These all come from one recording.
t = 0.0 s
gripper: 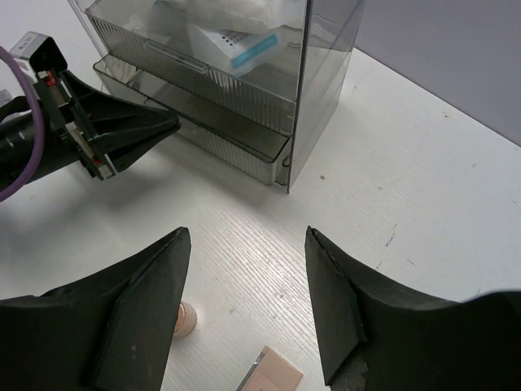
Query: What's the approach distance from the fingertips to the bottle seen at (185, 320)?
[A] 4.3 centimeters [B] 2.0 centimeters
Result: [B] 2.0 centimeters
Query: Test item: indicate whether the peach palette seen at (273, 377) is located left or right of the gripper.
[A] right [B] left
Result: [A] right
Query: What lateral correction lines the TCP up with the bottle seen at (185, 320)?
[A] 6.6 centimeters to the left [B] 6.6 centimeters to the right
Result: [A] 6.6 centimeters to the left
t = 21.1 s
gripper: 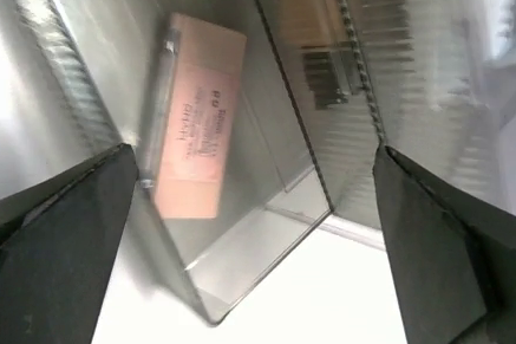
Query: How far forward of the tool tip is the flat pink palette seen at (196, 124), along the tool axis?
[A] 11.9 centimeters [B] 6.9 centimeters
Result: [B] 6.9 centimeters
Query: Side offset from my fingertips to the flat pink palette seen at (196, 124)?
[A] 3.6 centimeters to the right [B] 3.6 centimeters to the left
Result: [B] 3.6 centimeters to the left
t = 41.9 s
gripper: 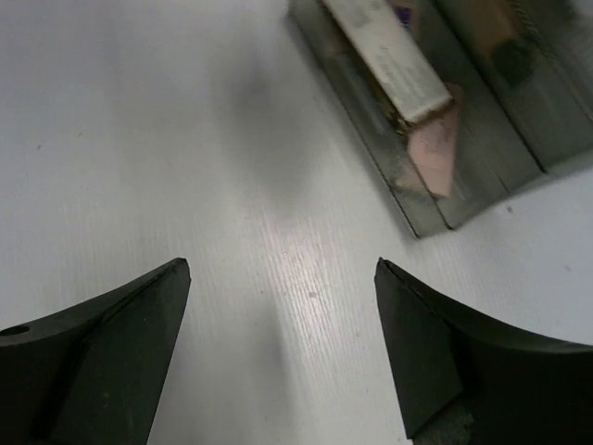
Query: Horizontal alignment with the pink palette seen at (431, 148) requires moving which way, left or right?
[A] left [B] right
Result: [B] right
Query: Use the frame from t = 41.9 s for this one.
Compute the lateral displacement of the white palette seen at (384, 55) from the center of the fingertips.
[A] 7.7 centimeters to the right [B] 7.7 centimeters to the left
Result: [A] 7.7 centimeters to the right
